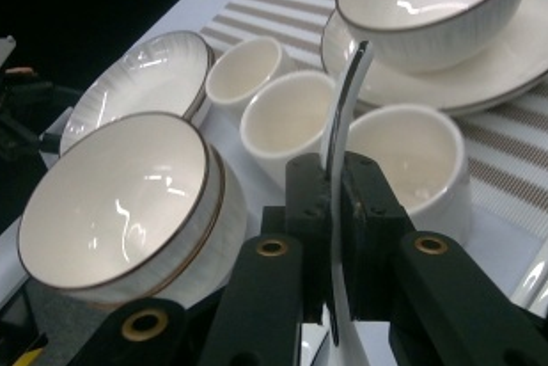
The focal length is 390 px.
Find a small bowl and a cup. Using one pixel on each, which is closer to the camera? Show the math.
Small bowl: at (153, 80), depth ≈ 42.6 cm
Cup: at (258, 61), depth ≈ 28.7 cm
Compare the depths: 28.7 < 42.6
Answer: cup
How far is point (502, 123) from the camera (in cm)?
23.6
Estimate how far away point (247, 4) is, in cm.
45.9
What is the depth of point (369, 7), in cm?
28.5
